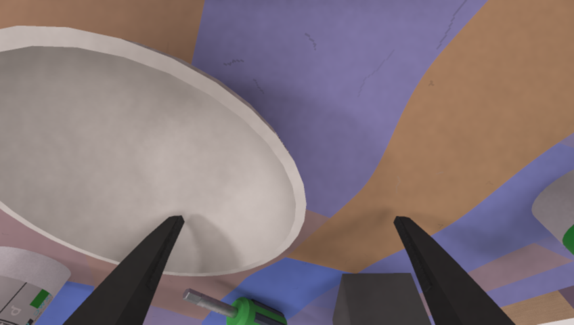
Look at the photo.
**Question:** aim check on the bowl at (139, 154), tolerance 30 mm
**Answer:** No.

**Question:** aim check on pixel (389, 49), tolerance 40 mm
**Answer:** No.

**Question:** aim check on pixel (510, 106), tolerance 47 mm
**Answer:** No.

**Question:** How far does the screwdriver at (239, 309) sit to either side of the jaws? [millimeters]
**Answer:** 36 mm left.

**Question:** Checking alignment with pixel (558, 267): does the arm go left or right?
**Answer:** Right.

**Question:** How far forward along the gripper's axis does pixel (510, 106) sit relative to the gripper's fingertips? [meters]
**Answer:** ~0.006 m.

